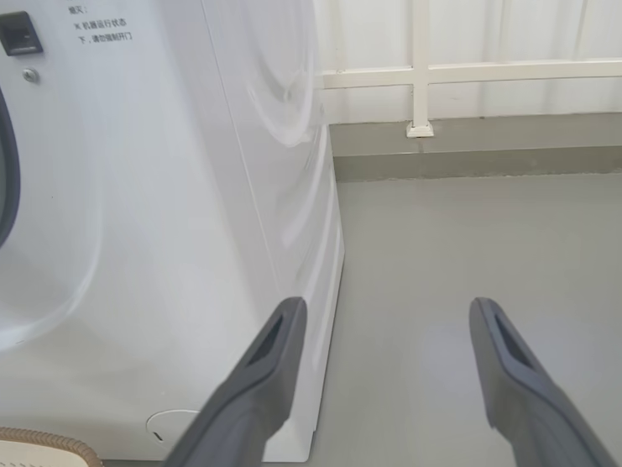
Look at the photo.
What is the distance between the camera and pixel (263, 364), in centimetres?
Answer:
Somewhere near 8.1 centimetres.
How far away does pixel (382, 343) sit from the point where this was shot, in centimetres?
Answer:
The depth is 57.5 centimetres.
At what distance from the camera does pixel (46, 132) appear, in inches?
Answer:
I'd say 10.5 inches.
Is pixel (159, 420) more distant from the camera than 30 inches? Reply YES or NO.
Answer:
NO
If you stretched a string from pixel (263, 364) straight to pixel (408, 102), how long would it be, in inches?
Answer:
~40.2 inches
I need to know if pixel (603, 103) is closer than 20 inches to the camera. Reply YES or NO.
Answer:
NO
